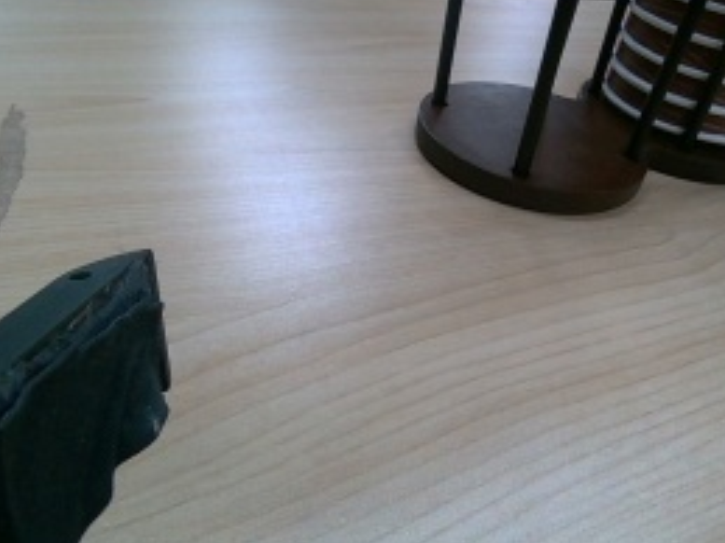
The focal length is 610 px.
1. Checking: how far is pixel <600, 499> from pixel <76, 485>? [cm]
12.1 cm.
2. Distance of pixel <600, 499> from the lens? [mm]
143 mm.
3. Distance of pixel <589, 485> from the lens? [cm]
14.6 cm.
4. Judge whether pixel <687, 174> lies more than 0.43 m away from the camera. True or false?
False.
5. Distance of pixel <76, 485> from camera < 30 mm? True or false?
False.
